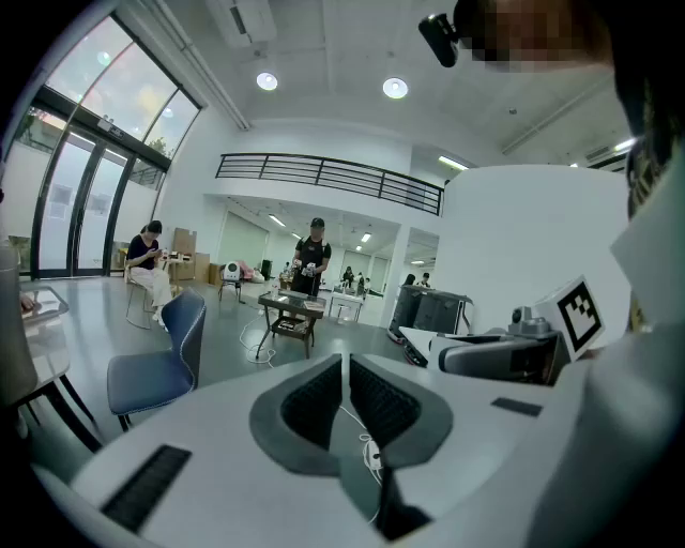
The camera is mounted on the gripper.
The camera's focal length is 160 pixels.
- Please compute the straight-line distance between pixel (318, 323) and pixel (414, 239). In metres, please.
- 3.4 metres
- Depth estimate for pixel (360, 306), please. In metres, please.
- 3.6 metres
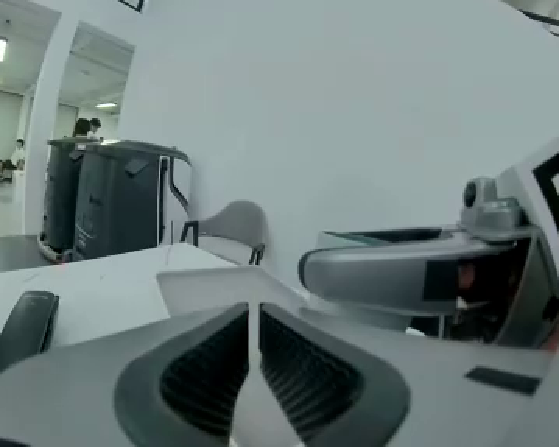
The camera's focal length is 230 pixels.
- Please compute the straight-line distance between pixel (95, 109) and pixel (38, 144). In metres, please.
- 4.9 metres
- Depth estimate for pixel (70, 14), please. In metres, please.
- 1.2 metres
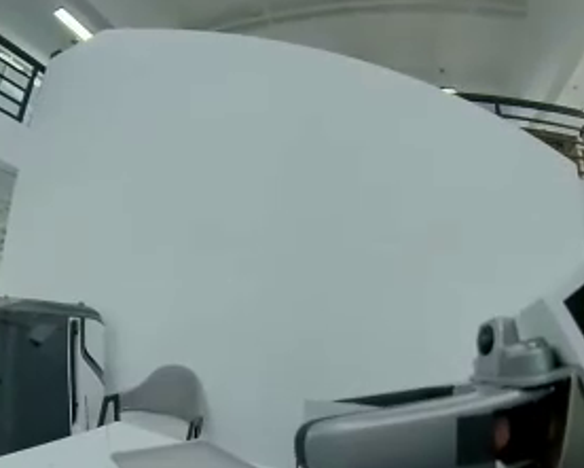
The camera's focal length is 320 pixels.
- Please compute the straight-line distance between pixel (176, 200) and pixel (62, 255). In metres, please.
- 1.0 metres
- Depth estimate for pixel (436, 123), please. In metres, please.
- 1.7 metres
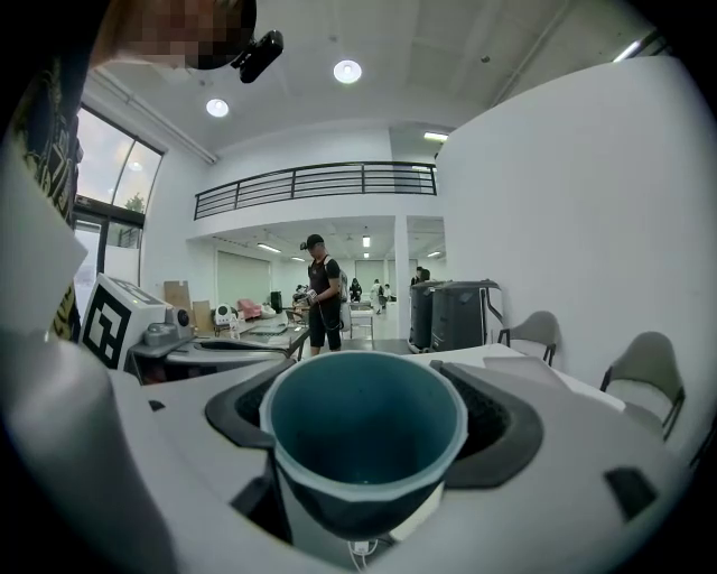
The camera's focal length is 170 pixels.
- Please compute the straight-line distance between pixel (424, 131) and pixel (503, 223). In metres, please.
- 4.6 metres
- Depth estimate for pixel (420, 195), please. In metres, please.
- 3.0 metres
